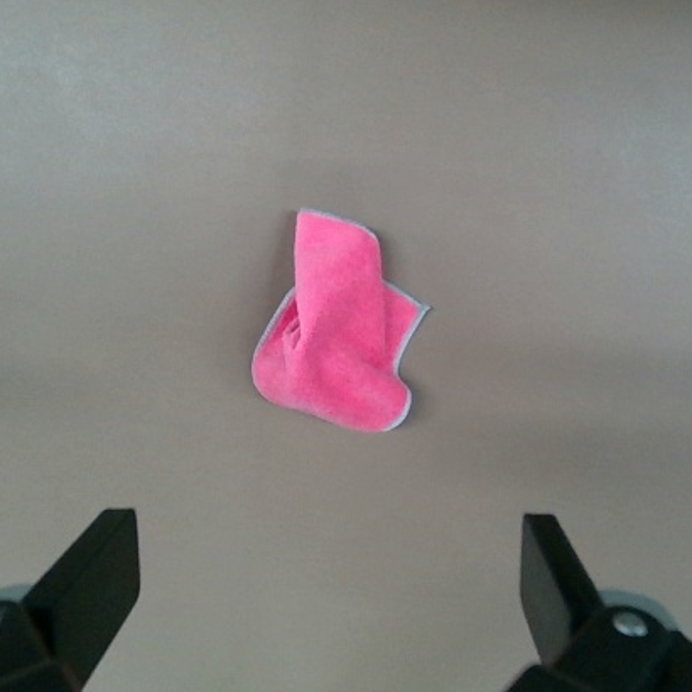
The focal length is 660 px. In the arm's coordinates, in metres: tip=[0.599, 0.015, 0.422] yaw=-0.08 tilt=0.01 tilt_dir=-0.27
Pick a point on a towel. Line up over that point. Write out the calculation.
Towel: at (338, 333)
Spot straight below the gripper: (355, 305)
Offset right in the picture: about -0.015 m
Offset up in the picture: about -0.021 m
Picture right, in the arm's axes = (cos(yaw), sin(yaw)) = (cos(-0.08), sin(-0.08)) = (0.997, -0.080)
Picture up, in the arm's axes = (-sin(yaw), cos(yaw)) = (0.080, 0.997)
Move = offset right * picture right + offset up * picture up = -0.015 * (0.997, -0.080) + (-0.021) * (0.080, 0.997) = (-0.017, -0.020) m
Target = tip + move = (0.599, 0.015) + (-0.017, -0.020) = (0.582, -0.005) m
Length of the move = sqrt((-0.017)^2 + (-0.020)^2) = 0.026 m
Lined up before moving (within 0.02 m)? 0.026 >= 0.02, so no
